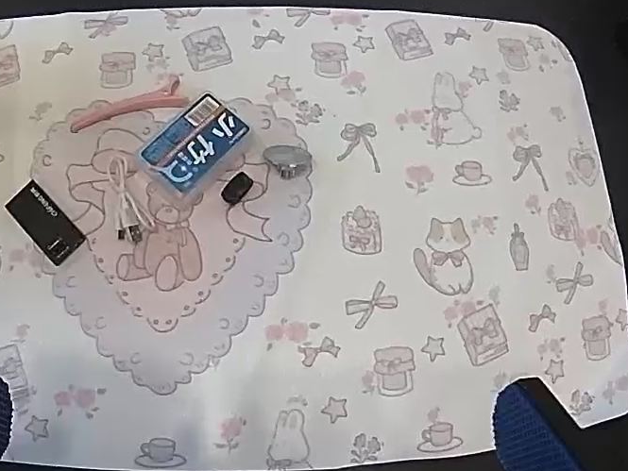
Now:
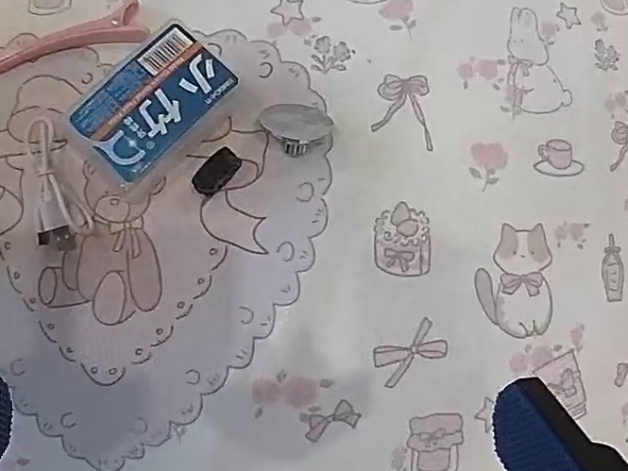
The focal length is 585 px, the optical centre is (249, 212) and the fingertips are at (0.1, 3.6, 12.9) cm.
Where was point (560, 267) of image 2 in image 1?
[477, 247]
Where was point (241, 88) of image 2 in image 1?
[251, 134]
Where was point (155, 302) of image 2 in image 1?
[197, 274]
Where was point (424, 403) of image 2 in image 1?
[384, 339]
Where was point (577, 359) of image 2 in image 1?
[496, 311]
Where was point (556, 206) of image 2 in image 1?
[472, 205]
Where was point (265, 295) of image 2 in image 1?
[271, 268]
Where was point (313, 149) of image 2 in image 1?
[299, 173]
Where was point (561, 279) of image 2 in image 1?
[478, 255]
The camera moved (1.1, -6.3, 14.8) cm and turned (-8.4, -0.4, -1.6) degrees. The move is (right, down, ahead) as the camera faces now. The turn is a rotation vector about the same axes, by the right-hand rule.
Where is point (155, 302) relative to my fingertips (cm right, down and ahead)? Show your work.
Match in image 1: (197, 274)
Lens distortion: small
With the camera's turn undone = (197, 274) rotated by (8.4, 0.4, 1.6) degrees = (201, 187)
Disparity in y = 187 - 302 = -115 px
Pixels from centre = 187 - 212 = -25 px
Depth = (focal length * move down - pixels from centre * move ahead) / disparity = (585 * (-6.3) - (-25) * 14.8) / (-115) = (-3685.5 - (-370)) / (-115) = -3315.5 / (-115) = 28.8 cm
Right of the camera = (x - centre x) * depth / focal length = (155 - 249) * 28.8 / 585 = -4.6 cm
Down from the camera = (y - centre y) * depth / focal length = (302 - 212) * 28.8 / 585 = 4.4 cm
Offset = (right, down, depth) - fingertips = (-4.6, 4.4, 28.8) - (0.1, 3.6, 12.9) = (-4.7, 0.8, 15.9) cm
Would the fingertips close on that exact spot? no
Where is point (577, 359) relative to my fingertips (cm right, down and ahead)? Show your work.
Match in image 1: (496, 311)
Lens distortion: too large to triangulate
Estimated depth ≈ 28.6 cm
Right of the camera ≈ 18.6 cm
Down from the camera ≈ 8.3 cm
Offset = (right, down, depth) - fingertips = (18.6, 8.3, 28.6) - (0.1, 3.6, 12.9) = (18.5, 4.7, 15.7) cm
Would the fingertips close on that exact spot? no
